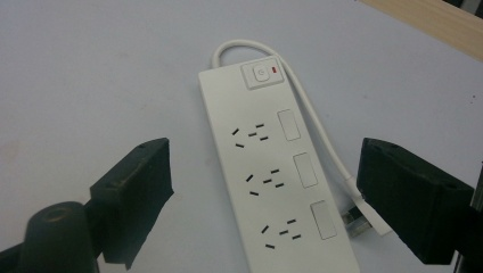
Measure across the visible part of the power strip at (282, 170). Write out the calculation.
Actual size: about 8.3 cm
Endpoints: (228, 187), (318, 160)
Apparent size = sqrt((318 - 228)^2 + (187 - 160)^2) = 94 px
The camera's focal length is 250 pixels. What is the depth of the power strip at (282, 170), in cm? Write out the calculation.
Depth = focal length * actual size / apparent size = 250 * 8.3 / 94 = 22.1 cm
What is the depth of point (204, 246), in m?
0.22
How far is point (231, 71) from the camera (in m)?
0.24
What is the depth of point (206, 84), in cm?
24.0
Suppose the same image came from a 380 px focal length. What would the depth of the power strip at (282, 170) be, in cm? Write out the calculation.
Depth = focal length * actual size / apparent size = 380 * 8.3 / 94 = 33.6 cm
